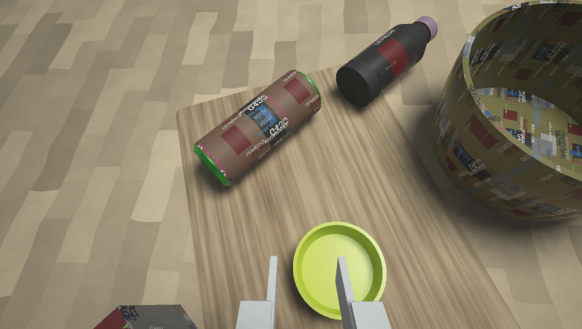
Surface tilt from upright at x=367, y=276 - 90 degrees
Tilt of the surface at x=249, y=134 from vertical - 59 degrees
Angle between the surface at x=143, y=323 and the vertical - 0 degrees
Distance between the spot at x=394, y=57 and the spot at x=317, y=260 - 21.9 centimeters
